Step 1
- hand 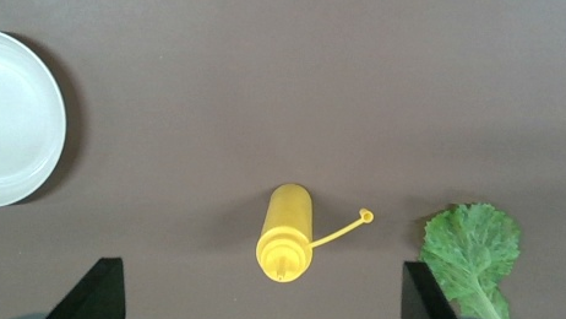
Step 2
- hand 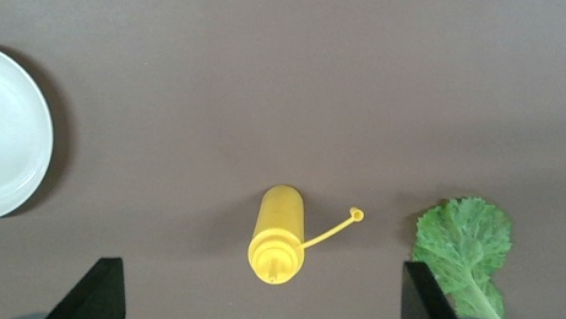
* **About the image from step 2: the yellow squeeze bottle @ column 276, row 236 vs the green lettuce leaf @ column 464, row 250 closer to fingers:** the yellow squeeze bottle
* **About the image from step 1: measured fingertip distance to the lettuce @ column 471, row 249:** 17 inches
